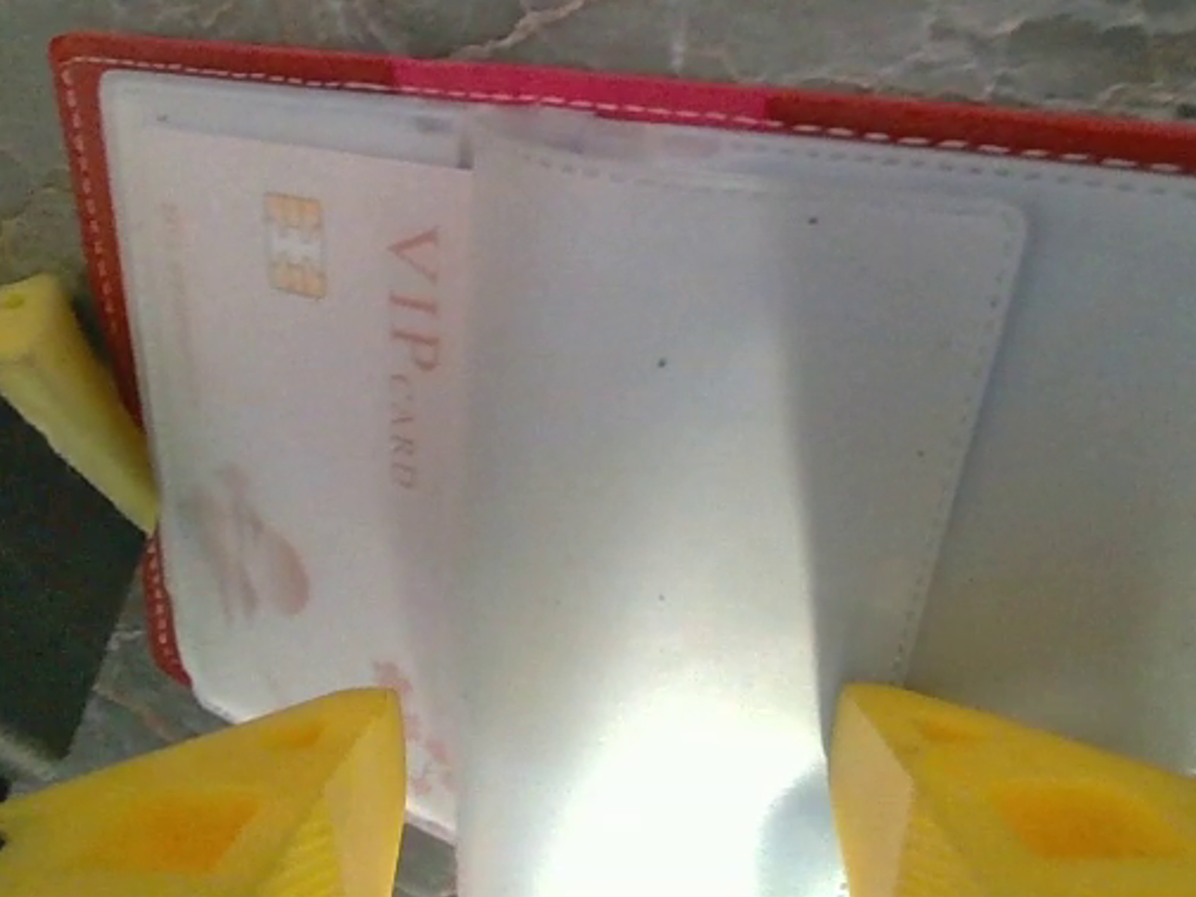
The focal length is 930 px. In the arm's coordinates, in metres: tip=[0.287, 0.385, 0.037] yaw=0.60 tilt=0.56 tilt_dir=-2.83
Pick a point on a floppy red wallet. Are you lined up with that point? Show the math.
Floppy red wallet: at (1185, 250)
Spot straight below the gripper: (655, 684)
Error right in the image ≈ 0.042 m
Error up in the image ≈ 0.050 m
Image right, in the arm's axes = (cos(yaw), sin(yaw)) = (cos(0.60), sin(0.60)) = (0.825, 0.565)
Image up, in the arm's axes = (-sin(yaw), cos(yaw)) = (-0.565, 0.825)
Move = error right × image right + error up × image up = 0.042 × (0.825, 0.565) + 0.050 × (-0.565, 0.825) = (0.006, 0.065) m
Target = tip + move = (0.287, 0.385) + (0.006, 0.065) = (0.293, 0.450) m
Length of the move = √(0.006² + 0.065²) = 0.065 m
Lined up (within 0.02 m)? 0.065 ≥ 0.02, so no
